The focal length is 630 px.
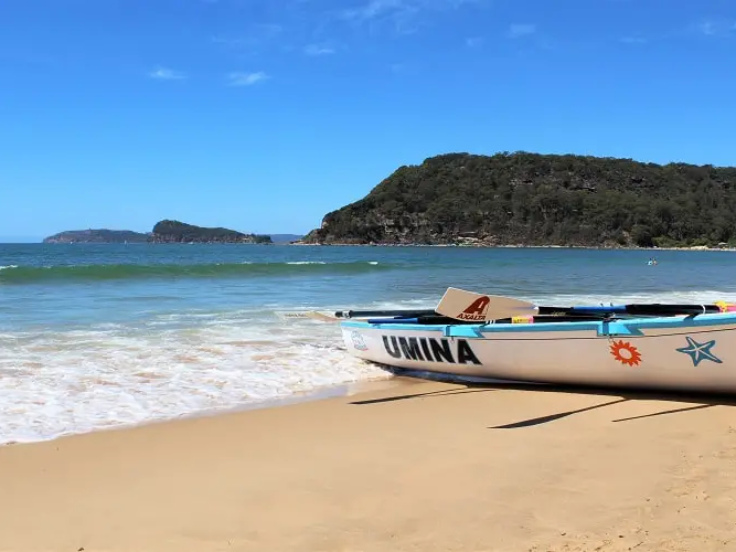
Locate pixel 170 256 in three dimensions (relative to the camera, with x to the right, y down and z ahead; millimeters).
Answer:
(-21710, -2114, 69629)

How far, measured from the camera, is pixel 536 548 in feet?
10.4

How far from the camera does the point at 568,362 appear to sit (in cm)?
648

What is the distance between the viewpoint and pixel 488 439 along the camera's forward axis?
5055 millimetres

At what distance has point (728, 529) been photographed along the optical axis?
3.30m

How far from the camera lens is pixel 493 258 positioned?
61.4m

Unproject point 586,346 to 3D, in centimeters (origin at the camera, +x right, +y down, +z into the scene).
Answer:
(220, 71, 633)

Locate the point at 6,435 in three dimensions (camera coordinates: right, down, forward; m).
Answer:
(-2.91, 1.28, 5.11)

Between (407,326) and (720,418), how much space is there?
339 centimetres

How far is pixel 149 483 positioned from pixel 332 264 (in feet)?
124

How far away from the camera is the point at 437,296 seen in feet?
60.6

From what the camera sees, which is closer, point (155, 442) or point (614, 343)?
point (155, 442)

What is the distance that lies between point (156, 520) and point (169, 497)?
1.09 feet

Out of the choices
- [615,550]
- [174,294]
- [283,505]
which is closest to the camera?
[615,550]

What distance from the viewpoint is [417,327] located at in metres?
7.46

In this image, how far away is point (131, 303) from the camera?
15.7 m

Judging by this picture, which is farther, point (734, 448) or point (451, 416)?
point (451, 416)

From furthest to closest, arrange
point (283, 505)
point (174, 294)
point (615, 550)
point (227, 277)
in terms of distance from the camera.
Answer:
point (227, 277) > point (174, 294) > point (283, 505) > point (615, 550)

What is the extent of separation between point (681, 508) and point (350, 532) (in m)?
1.90

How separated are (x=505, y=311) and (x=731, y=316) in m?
2.55

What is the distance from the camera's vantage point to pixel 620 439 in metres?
4.99

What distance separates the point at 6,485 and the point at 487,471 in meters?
3.17

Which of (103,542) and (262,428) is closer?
(103,542)
